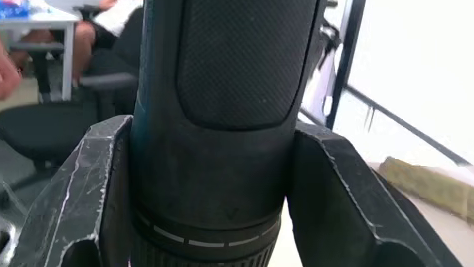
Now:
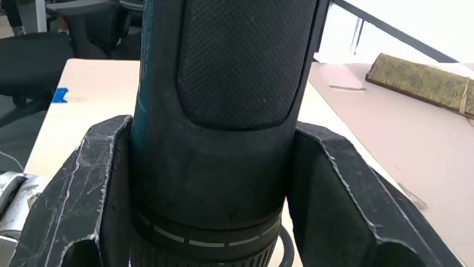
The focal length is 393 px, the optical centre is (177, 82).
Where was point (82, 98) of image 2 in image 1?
hidden
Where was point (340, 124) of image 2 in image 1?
hidden
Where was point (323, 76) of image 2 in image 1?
hidden
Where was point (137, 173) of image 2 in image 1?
on the gripper
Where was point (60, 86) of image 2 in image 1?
hidden
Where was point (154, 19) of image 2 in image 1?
on the gripper
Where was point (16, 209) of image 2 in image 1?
out of view
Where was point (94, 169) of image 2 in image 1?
on the gripper
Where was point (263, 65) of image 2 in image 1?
on the gripper
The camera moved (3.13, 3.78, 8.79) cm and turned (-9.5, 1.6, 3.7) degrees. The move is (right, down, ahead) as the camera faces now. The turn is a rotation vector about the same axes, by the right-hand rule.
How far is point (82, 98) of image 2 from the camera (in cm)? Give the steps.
Same point in image 1: hidden, so can't triangulate
Estimated depth ≈ 53.5 cm
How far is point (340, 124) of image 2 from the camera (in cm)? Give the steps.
Same point in image 1: hidden, so can't triangulate
Estimated depth ≈ 53.9 cm
